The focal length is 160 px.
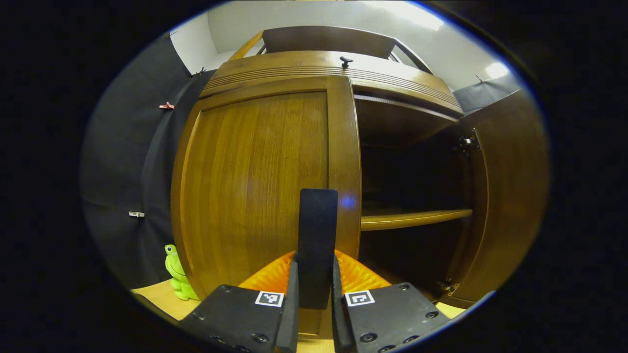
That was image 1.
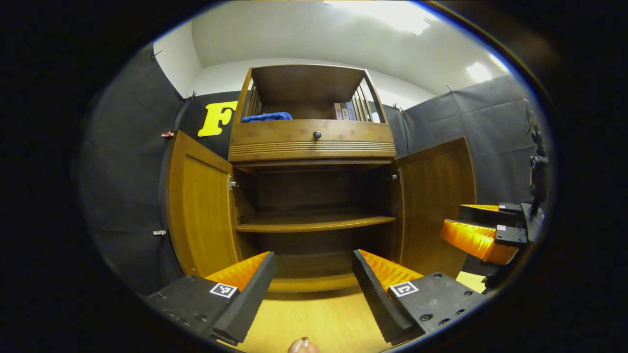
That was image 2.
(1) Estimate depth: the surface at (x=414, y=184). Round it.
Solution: 16 inches.
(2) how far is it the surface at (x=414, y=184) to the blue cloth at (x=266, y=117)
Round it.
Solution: 22 inches.
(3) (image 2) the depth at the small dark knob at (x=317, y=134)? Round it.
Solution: 19 inches.
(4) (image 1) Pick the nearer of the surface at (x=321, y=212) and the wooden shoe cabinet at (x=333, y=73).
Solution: The surface at (x=321, y=212).
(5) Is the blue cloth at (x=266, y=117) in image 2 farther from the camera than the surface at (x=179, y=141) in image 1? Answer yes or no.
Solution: Yes.
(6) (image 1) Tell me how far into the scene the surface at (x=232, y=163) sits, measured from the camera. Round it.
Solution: 7 inches.
